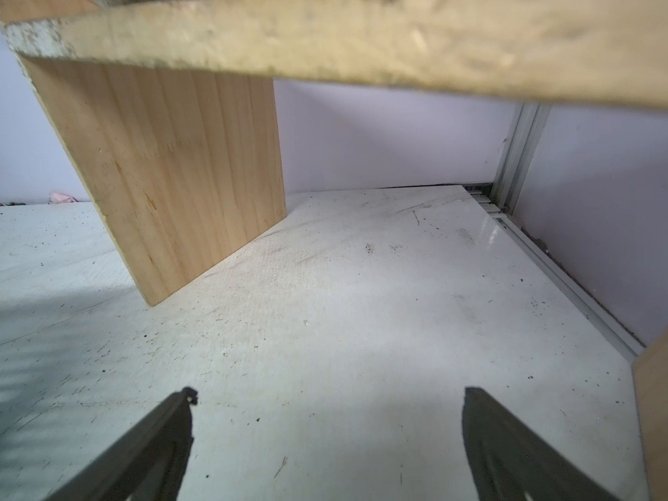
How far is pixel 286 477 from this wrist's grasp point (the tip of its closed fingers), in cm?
12.0

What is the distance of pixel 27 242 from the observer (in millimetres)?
359

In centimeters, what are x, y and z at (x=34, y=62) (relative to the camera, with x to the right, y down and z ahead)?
(-17.8, -10.4, 15.8)

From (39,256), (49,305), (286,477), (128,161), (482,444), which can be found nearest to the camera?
(482,444)

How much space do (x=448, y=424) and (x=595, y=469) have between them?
3.45 inches

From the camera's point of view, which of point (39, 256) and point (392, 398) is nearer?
point (392, 398)

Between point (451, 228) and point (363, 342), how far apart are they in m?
0.22

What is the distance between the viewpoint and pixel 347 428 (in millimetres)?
199

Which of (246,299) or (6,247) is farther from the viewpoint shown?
(6,247)

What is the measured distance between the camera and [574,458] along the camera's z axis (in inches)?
7.51

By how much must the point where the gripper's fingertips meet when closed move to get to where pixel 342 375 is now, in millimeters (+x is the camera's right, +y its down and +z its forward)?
(9, 45, 132)

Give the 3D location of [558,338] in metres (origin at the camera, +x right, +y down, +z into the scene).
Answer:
(0.199, 0.073, 0.258)

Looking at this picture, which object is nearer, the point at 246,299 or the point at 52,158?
the point at 246,299

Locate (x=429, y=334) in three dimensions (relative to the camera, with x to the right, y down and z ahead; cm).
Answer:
(8.6, 7.1, 26.0)

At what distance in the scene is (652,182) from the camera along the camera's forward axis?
0.890 ft

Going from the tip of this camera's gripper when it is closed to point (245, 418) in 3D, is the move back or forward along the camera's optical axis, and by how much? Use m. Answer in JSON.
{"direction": "forward", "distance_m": 0.106}

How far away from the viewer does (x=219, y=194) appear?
0.29 meters

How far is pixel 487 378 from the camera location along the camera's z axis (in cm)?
22.9

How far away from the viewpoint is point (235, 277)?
0.31 meters

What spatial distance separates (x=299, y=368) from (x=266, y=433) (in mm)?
50

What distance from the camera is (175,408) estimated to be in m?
0.09

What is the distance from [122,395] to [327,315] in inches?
6.87

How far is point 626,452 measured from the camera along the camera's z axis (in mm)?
193

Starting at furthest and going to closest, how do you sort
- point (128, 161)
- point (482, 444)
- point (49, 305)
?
1. point (49, 305)
2. point (128, 161)
3. point (482, 444)

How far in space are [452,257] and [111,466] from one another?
34.2cm

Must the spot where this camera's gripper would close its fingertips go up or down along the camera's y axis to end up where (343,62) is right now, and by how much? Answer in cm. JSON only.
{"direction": "up", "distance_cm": 7.9}

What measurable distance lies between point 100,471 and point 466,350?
25.2 centimetres
